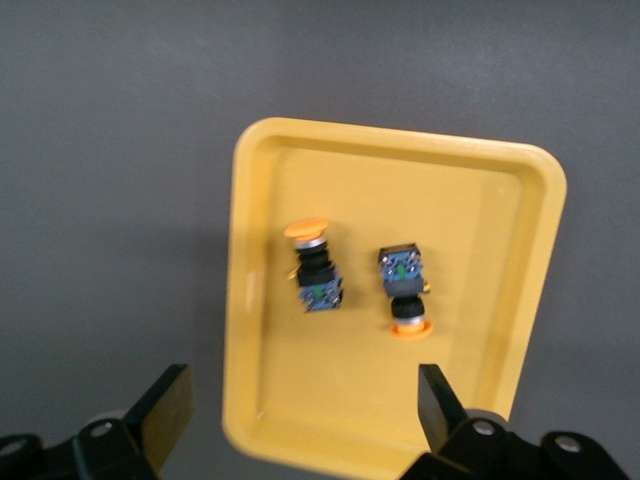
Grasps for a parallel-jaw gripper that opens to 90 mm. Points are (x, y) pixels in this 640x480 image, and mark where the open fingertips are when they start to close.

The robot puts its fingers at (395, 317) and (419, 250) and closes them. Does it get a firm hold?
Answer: No

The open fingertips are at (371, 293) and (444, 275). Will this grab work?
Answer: Yes

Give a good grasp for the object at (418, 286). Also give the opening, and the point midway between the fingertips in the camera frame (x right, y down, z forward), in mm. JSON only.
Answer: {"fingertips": [[375, 291], [439, 280]], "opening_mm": 58, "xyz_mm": [77, 41, 351]}

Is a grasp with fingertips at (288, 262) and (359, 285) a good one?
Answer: Yes

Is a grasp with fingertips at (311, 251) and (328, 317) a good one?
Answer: No

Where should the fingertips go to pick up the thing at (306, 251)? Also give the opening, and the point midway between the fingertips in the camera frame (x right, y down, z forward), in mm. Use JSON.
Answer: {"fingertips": [[290, 266], [346, 256]], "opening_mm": 55, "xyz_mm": [-4, 19, 360]}

